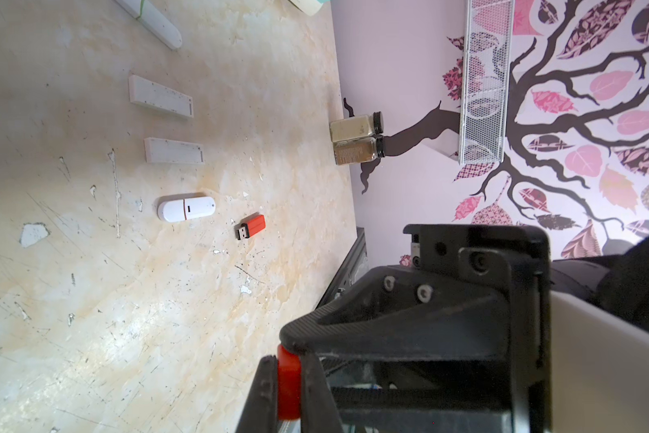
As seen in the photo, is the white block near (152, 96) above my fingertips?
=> yes
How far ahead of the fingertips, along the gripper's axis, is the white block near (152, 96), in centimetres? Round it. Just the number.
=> 17
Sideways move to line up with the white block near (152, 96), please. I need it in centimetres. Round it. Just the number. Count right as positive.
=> -10
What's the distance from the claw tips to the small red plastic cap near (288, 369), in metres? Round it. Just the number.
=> 0.01
